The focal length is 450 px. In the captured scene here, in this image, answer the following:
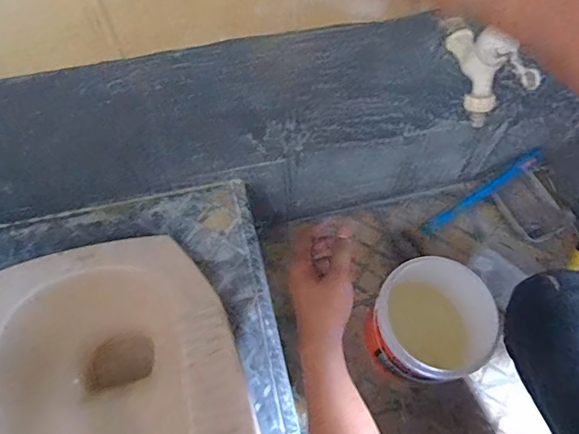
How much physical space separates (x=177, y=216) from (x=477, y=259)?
1.961ft

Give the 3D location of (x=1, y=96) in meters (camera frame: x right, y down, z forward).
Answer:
(-0.321, -0.134, 0.497)

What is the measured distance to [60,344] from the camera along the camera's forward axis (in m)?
0.647

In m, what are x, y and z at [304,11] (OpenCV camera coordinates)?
(0.016, -0.228, 0.496)

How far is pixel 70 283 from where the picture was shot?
693mm

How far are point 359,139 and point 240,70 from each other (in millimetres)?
267

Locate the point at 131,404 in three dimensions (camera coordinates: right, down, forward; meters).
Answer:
(-0.240, 0.286, 0.680)

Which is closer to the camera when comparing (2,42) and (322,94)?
(2,42)

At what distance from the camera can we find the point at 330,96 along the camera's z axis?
630 millimetres

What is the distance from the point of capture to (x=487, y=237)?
0.914 m

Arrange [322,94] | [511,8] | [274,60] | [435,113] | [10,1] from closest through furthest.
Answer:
[511,8] < [10,1] < [274,60] < [322,94] < [435,113]

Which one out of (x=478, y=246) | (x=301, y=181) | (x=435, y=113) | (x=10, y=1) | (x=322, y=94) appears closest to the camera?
(x=10, y=1)

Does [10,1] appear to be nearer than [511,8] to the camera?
No

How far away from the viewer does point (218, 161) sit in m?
0.702

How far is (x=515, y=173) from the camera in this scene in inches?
36.21

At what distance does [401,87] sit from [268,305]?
38.0 centimetres

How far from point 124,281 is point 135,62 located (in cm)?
40.4

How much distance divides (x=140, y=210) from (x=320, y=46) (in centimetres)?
38.5

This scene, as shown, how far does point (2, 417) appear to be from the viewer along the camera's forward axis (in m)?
0.543

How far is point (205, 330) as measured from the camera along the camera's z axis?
600mm

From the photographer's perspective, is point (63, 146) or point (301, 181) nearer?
point (63, 146)

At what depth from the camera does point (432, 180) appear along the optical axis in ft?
3.079

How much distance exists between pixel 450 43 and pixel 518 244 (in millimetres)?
536
